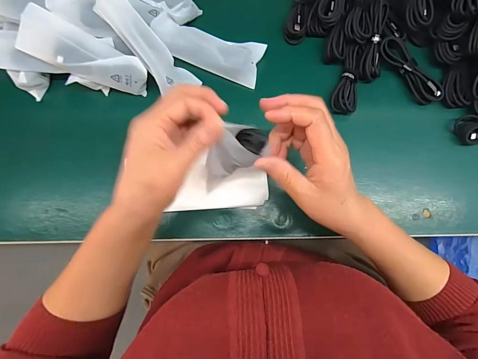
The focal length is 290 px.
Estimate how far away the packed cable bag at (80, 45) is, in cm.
37.2
